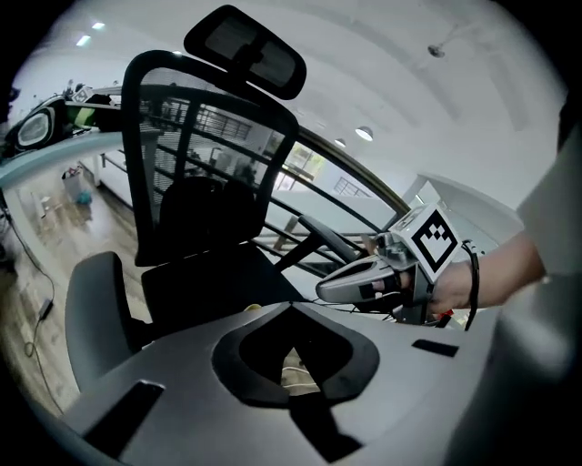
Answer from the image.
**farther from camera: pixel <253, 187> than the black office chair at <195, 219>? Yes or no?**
Yes

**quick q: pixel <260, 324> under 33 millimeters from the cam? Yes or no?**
No

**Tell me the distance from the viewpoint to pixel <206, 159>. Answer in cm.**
It's roughly 29.9 centimeters from the lens.

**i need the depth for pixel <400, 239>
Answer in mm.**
134 millimeters from the camera.

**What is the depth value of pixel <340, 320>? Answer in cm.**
6.9 centimeters.

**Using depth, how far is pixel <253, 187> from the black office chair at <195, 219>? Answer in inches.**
Roughly 8.5 inches.

